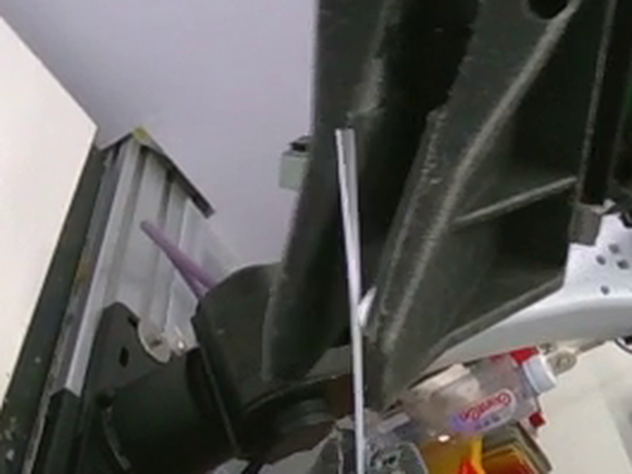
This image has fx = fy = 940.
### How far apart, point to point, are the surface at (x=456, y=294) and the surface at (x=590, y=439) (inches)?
The 3D distance between the surface at (x=456, y=294) and the surface at (x=590, y=439) comes to 109.7in.

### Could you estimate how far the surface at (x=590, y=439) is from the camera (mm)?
The range from the camera to the surface at (x=590, y=439) is 2770mm.

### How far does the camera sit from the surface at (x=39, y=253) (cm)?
The surface at (x=39, y=253) is at a depth of 54.9cm.

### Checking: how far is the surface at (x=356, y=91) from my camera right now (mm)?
In camera coordinates, the surface at (x=356, y=91) has a depth of 174mm.

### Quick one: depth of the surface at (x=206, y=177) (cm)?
Looking through the camera, the surface at (x=206, y=177) is about 77.3cm away.

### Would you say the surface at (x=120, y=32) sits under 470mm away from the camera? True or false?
False.

